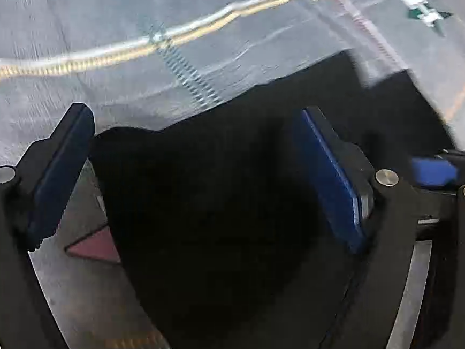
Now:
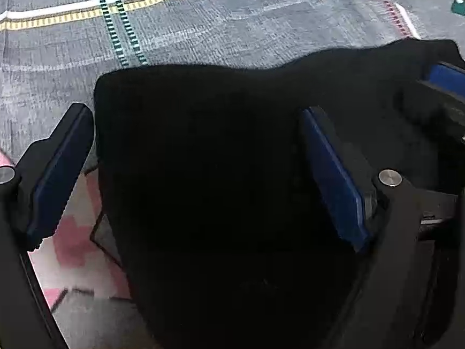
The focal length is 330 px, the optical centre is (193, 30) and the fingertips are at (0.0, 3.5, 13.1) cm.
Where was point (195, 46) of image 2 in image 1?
[237, 69]
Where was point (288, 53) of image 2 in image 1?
[300, 66]
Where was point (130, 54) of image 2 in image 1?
[191, 80]
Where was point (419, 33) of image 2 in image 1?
[386, 40]
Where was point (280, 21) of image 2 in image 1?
[289, 41]
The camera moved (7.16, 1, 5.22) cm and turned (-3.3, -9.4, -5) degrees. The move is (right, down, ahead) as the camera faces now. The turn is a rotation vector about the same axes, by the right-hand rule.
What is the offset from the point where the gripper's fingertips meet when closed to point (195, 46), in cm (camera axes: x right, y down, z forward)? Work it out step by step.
Match in image 1: (237, 69)
Lens distortion: small
Without the rotation = (237, 69) rotated by (3.3, 9.4, 5) degrees = (290, 57)
Parallax in x = 290 - 195 = 95 px
Pixels from centre = 290 - 193 = 97 px
Depth = (focal length · move right - pixels from centre · move ahead) / parallax = (330 · 7.16 - 97 · 5.22) / 95 = (2362.8 - 506.34) / 95 = 1856.46 / 95 = 19.5 cm
Right of the camera = (x - centre x) · depth / focal length = (195 - 193) · 19.5 / 330 = 0.1 cm
Down from the camera = (y - centre y) · depth / focal length = (46 - 30) · 19.5 / 330 = 0.9 cm
From the fingertips = (right, down, depth) - fingertips = (0.1, 0.9, 19.5) - (0.0, 3.5, 13.1) = (0.1, -2.6, 6.4) cm
Is that point where the fingertips would close? no
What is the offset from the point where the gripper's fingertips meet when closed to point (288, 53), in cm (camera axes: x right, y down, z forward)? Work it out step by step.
Match in image 1: (300, 66)
Lens distortion: small
Without the rotation = (300, 66) rotated by (3.3, 9.4, 5) degrees = (360, 61)
Parallax in x = 360 - 288 = 72 px
Pixels from centre = 360 - 193 = 167 px
Depth = (focal length · move right - pixels from centre · move ahead) / parallax = (330 · 7.16 - 167 · 5.22) / 72 = (2362.8 - 871.74) / 72 = 1491.06 / 72 = 20.7 cm
Right of the camera ≈ 6.1 cm
Down from the camera ≈ 1.5 cm
From the fingertips = (right, down, depth) - fingertips = (6.1, 1.5, 20.7) - (0.0, 3.5, 13.1) = (6.1, -2.0, 7.6) cm
Is that point where the fingertips would close? no
